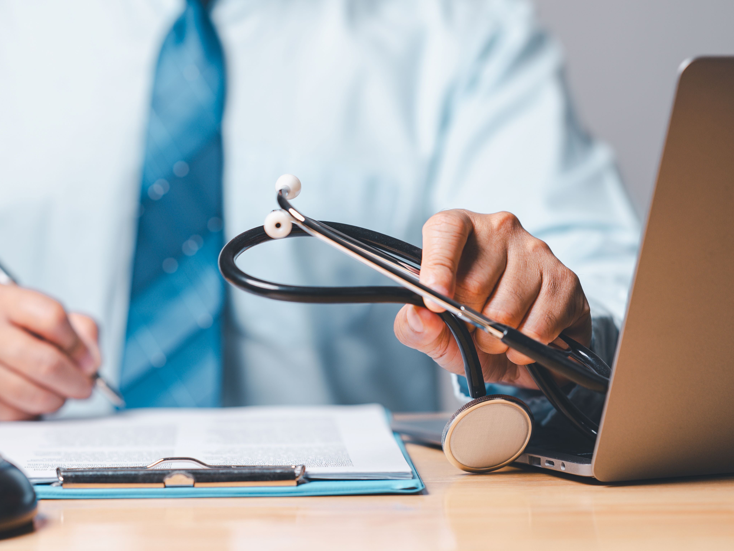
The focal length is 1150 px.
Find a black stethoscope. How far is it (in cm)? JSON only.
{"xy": [401, 262], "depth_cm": 58.6}
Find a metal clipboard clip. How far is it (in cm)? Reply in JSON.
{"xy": [181, 476], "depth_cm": 57.2}
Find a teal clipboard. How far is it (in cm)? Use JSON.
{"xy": [253, 490], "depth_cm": 56.6}
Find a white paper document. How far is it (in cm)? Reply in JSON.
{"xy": [213, 441], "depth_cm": 69.8}
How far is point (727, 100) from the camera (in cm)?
50.4
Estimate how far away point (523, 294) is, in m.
0.592
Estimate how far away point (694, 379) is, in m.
0.549
